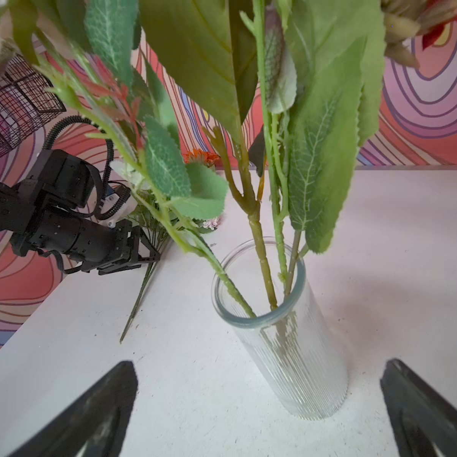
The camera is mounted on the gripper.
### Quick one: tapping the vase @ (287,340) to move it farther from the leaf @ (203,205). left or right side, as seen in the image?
Left.

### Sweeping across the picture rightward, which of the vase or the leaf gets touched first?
The leaf.

